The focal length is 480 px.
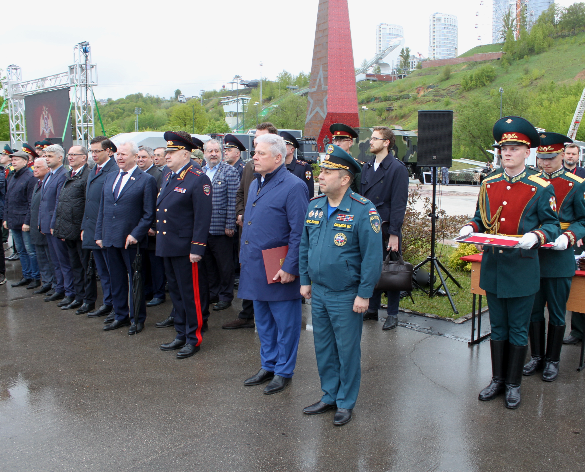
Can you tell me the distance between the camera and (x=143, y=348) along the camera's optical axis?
4945 mm

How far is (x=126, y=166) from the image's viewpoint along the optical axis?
5.46 m

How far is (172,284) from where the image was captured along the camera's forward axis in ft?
16.1

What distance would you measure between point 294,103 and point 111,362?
66.5m

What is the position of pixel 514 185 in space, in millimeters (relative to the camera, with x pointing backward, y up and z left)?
(-3584, 376, -1658)

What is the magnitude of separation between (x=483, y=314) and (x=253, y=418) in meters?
3.57

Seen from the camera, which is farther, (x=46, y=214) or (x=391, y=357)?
(x=46, y=214)

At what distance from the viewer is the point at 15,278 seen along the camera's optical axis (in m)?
8.45

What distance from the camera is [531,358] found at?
4.29m

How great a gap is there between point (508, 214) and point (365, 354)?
75.8 inches

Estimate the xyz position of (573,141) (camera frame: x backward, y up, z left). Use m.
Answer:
(-6.43, 1.27, -3.76)

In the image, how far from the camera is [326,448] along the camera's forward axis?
122 inches

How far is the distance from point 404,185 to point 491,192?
173cm

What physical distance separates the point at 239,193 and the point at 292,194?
87.5 inches

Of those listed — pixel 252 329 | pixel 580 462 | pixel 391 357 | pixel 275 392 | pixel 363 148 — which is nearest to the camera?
pixel 580 462

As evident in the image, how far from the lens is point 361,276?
3254mm

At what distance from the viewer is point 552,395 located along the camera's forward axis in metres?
3.81

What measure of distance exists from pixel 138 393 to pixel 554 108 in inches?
2415

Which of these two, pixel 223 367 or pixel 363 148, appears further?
pixel 363 148

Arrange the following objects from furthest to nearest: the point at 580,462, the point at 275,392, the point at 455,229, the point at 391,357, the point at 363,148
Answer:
the point at 363,148 > the point at 455,229 > the point at 391,357 > the point at 275,392 > the point at 580,462

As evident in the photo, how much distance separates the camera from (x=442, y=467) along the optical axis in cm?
289

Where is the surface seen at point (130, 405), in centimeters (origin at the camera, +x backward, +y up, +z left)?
(-372, -131, 125)

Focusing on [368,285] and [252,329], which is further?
[252,329]
